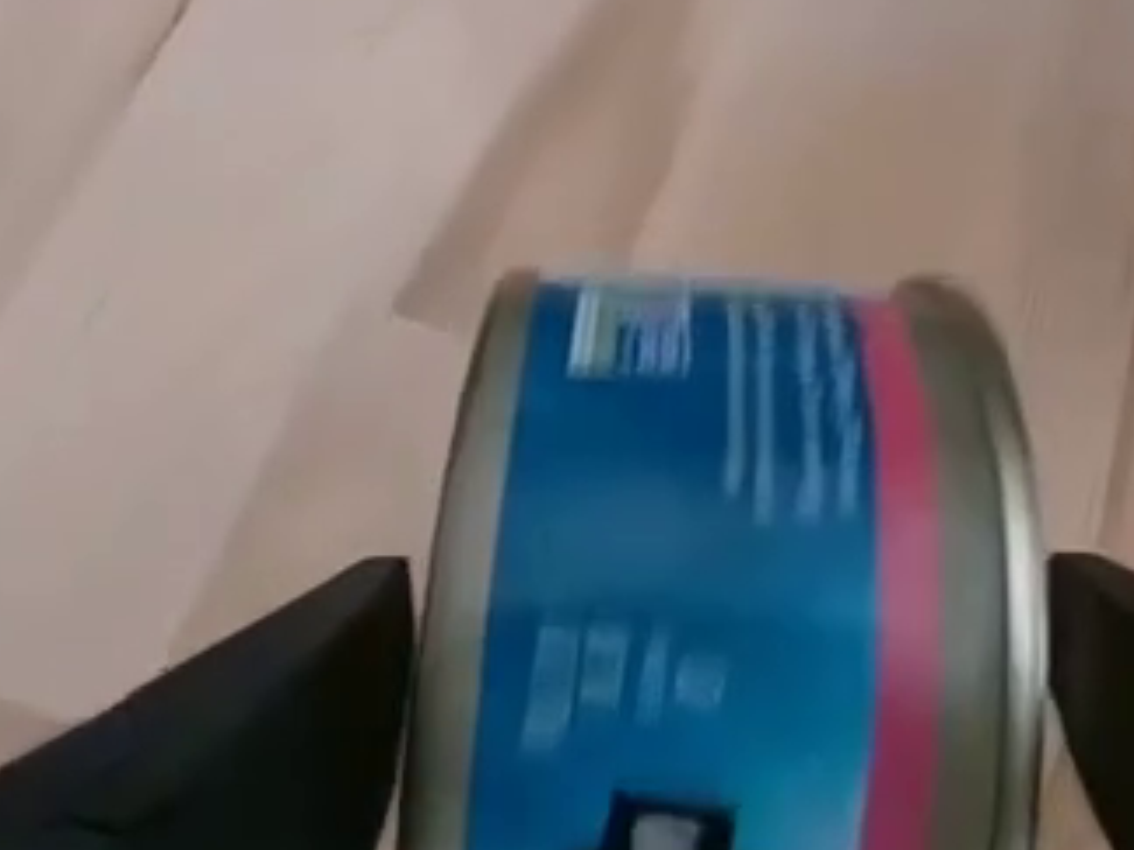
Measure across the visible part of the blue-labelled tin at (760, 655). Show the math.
Physical size: about 4.8 cm
Endpoints: (421, 655), (1044, 655)
Size in pixels = 1044 - 421 = 623 px
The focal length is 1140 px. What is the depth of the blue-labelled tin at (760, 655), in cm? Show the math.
Distance = focal length * physical size / size in pixels = 1140 * 4.8 / 623 = 8.8 cm
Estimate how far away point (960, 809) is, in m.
0.086
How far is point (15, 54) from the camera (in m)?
0.175
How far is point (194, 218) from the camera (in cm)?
17.1
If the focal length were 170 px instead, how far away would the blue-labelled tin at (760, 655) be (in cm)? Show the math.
Distance = focal length * physical size / size in pixels = 170 * 4.8 / 623 = 1.3 cm
